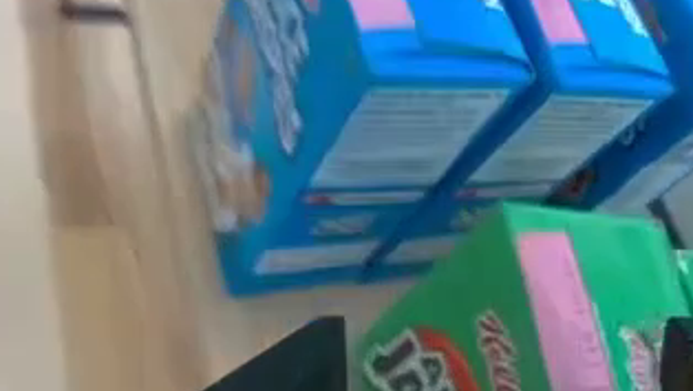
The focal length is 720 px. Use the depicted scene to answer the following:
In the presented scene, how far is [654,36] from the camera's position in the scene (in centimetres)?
21.8

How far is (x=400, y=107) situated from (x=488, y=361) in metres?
0.06

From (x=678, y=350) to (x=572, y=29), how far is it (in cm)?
9.8

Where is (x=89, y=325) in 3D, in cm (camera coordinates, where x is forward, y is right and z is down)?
(36.9, -12.5, 6.5)

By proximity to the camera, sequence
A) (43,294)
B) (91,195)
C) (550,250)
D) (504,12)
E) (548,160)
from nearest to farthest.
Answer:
(550,250), (504,12), (548,160), (43,294), (91,195)

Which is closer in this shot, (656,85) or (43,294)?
(656,85)

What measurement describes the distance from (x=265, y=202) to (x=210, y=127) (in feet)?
0.18

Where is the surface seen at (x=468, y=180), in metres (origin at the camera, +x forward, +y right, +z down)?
(0.195, 0.034, -0.004)

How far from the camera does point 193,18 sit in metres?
0.29

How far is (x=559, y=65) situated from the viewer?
163 mm

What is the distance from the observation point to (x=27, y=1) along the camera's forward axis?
1.479 feet

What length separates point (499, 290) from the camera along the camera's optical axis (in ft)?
0.44

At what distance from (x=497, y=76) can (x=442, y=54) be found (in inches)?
0.58

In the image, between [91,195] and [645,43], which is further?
[91,195]

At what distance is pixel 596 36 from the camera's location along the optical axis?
0.17 meters

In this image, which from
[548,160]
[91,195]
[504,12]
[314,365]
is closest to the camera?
[314,365]

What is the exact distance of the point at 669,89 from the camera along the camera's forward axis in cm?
18.1

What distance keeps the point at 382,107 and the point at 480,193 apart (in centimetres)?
6.3

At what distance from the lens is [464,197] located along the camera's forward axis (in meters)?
0.21

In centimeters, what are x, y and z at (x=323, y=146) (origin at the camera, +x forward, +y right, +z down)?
(16.6, -0.5, -1.1)

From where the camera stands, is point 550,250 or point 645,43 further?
point 645,43

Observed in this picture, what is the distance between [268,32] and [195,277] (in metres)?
0.09

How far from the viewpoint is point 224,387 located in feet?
0.26
